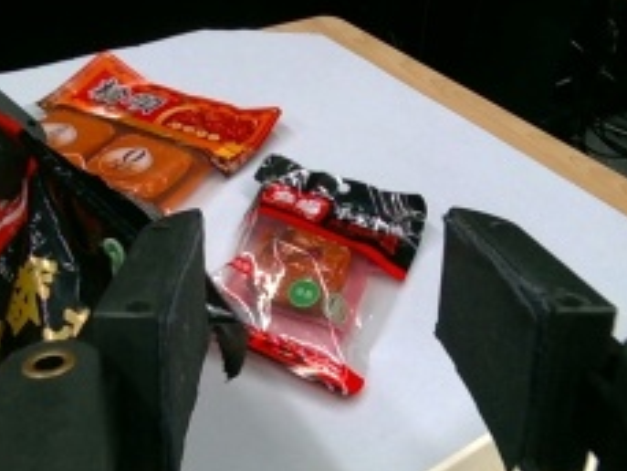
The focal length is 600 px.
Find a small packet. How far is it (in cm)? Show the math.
Position in the image: (332, 231)
Edge pixels: (240, 239), (379, 295)
Size in pixels = √((379 - 240)² + (295 - 239)²) = 150 px
Actual size ≈ 8.7 cm
Depth = focal length · actual size / size in pixels = 600 · 8.7 / 150 = 34.8 cm
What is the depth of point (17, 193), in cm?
19.6
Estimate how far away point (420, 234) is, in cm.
37.5
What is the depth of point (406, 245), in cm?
36.9
